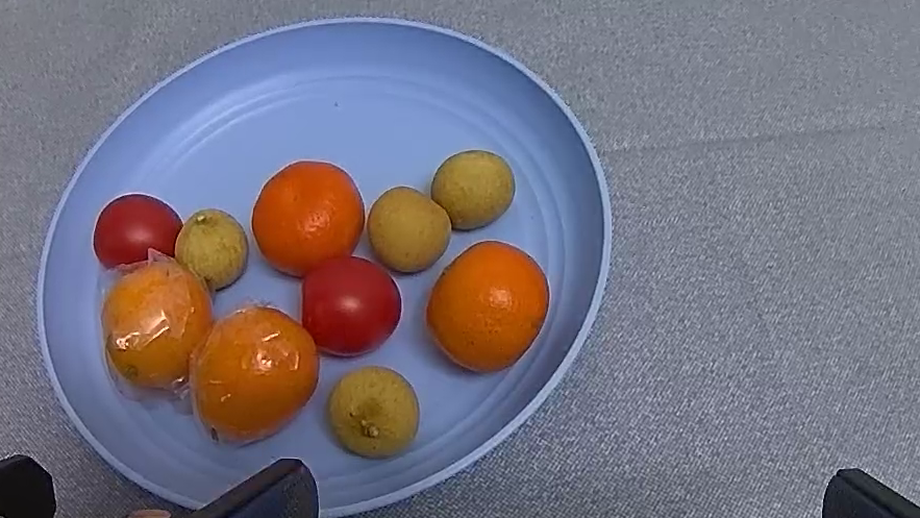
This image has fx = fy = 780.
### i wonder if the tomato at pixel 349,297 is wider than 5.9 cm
no

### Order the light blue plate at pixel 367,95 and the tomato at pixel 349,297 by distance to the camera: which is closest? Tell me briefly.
The tomato sits closer.

